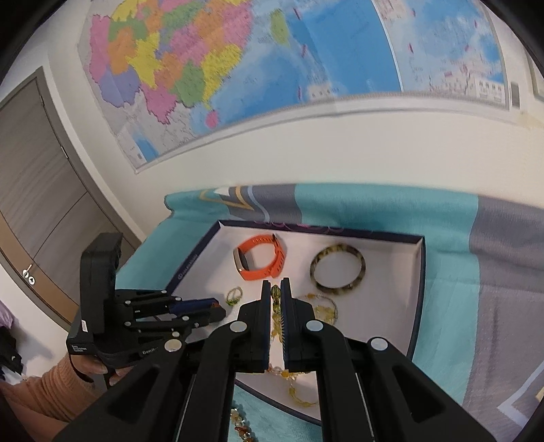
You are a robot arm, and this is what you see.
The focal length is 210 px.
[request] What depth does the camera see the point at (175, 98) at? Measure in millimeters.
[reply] approx. 286 mm
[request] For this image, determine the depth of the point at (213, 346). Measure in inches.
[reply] approx. 2.5 in
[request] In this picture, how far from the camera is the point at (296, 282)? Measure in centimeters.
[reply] approx. 22.9 cm
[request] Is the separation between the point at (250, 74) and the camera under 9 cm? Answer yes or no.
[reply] no
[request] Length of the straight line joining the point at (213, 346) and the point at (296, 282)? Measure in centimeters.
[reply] approx. 17.3 cm
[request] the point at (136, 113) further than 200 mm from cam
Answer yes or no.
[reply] yes
